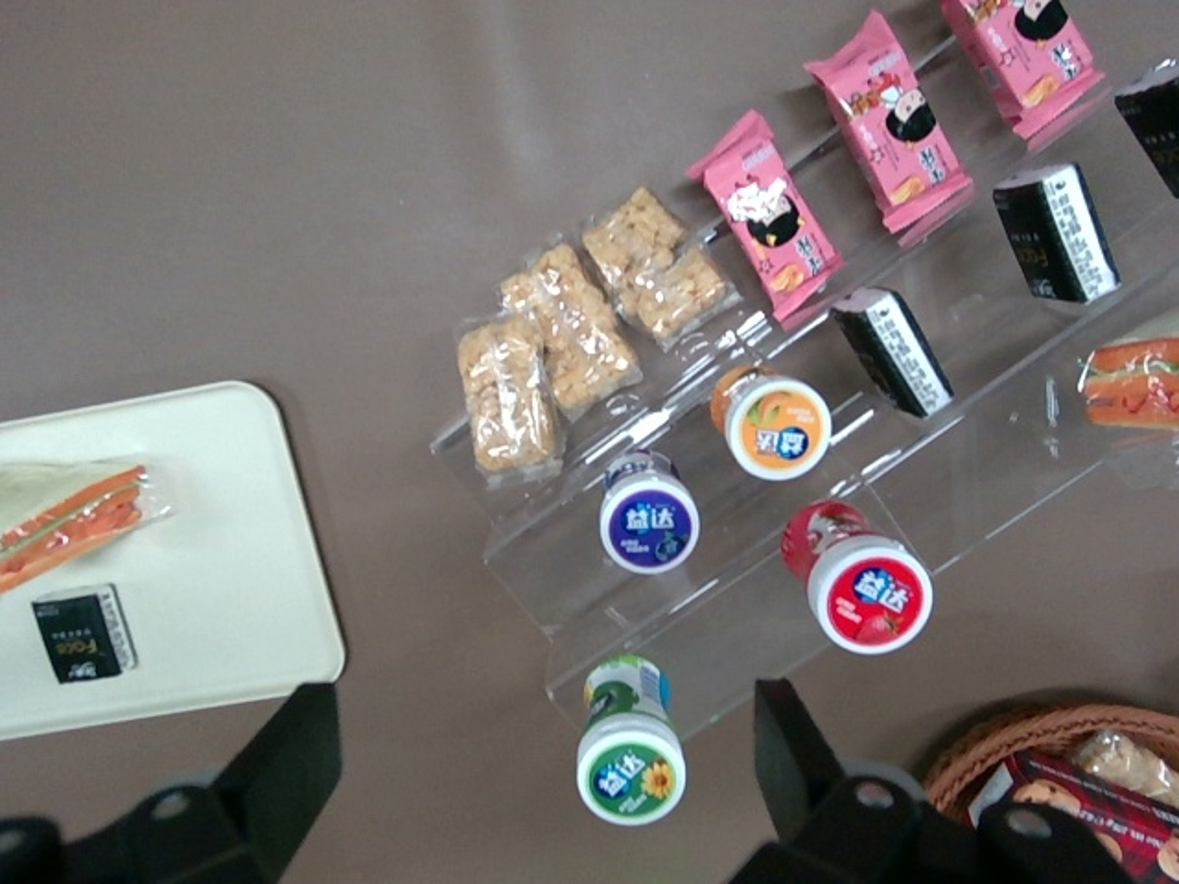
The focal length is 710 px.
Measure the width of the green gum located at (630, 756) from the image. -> Approx. 0.050 m
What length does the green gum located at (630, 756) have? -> Approx. 0.091 m
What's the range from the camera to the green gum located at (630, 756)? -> Approx. 0.350 m
